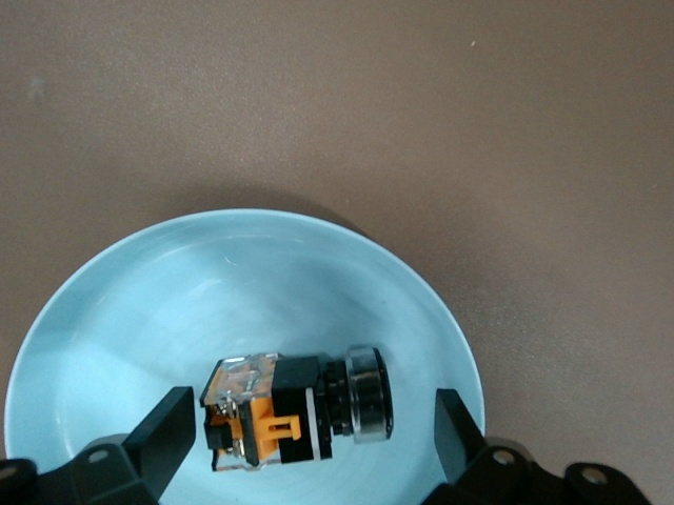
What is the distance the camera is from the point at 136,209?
16.2 centimetres

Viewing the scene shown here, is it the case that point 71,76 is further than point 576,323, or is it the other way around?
point 576,323

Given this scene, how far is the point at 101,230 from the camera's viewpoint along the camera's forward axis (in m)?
0.16

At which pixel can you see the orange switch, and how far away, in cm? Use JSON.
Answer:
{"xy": [297, 408], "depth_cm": 14.2}

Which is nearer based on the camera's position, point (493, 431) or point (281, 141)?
point (281, 141)

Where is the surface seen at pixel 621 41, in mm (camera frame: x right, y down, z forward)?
(114, -88, 165)

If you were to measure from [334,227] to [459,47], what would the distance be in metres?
0.09

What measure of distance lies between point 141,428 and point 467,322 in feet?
0.43

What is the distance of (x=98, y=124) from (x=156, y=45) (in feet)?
0.12

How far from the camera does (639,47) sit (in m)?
0.17

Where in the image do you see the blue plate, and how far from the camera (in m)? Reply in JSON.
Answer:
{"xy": [126, 316], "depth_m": 0.163}

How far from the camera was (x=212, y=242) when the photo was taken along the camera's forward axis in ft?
0.52

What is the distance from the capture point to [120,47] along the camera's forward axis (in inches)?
5.99

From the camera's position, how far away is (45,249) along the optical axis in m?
0.16

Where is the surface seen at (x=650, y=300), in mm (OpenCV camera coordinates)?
(141, 20, 185)

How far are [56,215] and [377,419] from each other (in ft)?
0.48

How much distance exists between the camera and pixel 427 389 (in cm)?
17.6

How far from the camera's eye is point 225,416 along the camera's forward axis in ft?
0.47
